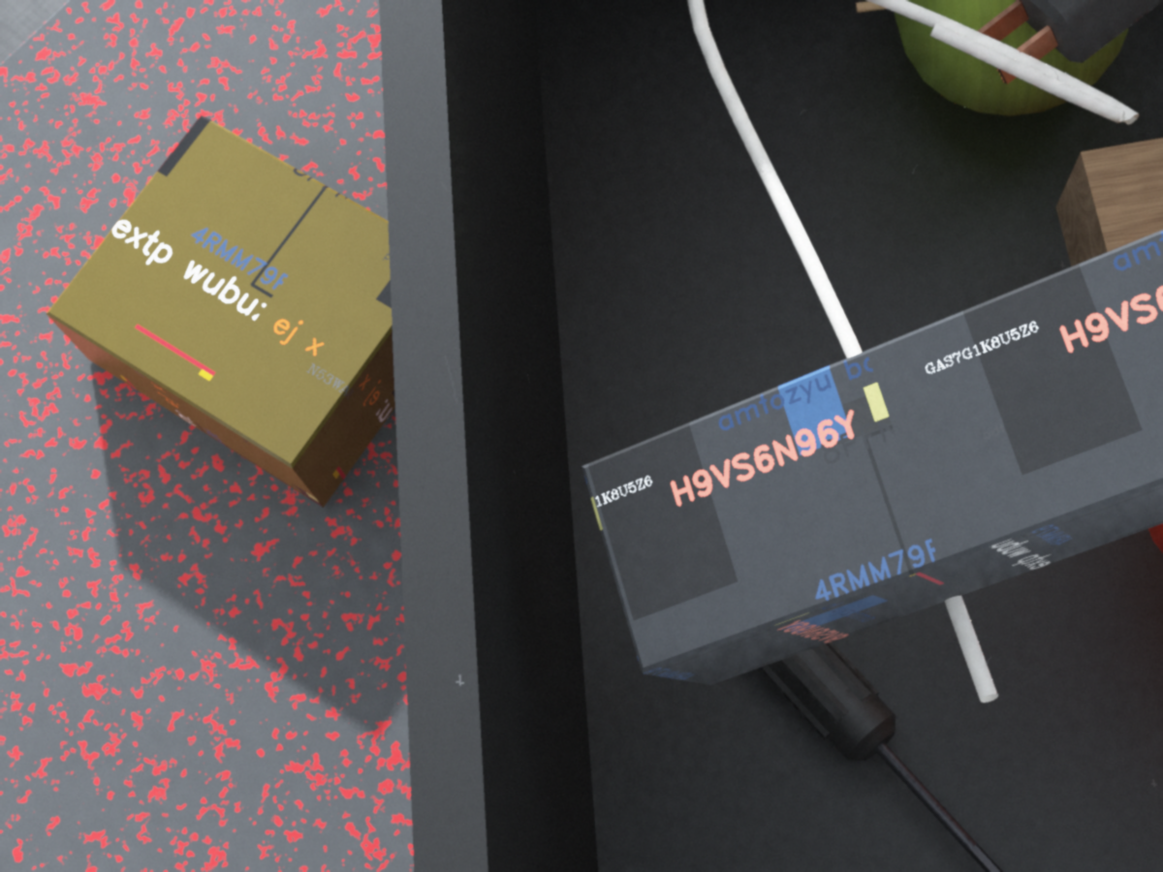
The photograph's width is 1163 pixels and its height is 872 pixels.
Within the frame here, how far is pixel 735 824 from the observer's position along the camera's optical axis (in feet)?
1.606

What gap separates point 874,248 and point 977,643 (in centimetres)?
18.6

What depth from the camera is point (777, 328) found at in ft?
1.753

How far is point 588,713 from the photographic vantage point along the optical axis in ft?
1.653

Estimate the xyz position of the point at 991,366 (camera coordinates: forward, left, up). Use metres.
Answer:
(0.349, -0.073, 0.012)

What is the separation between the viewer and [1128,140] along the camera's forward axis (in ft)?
1.773

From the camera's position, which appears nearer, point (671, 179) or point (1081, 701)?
point (1081, 701)

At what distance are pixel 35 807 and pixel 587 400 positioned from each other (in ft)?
0.593

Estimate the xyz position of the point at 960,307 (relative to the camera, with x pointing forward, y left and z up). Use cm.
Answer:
(53.0, -10.2, 3.4)

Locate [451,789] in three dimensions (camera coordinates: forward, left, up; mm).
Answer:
(332, 22, -59)

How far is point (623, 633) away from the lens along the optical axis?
0.510m

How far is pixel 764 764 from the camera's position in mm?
494

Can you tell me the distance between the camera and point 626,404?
1.746ft

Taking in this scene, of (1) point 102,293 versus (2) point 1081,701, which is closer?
(2) point 1081,701

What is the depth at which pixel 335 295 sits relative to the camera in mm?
520

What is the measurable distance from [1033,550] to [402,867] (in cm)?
20.9

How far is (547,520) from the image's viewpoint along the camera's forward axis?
46.5cm

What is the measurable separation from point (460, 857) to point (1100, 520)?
0.127 meters

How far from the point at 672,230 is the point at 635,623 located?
20.3 centimetres

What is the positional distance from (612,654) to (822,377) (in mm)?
165
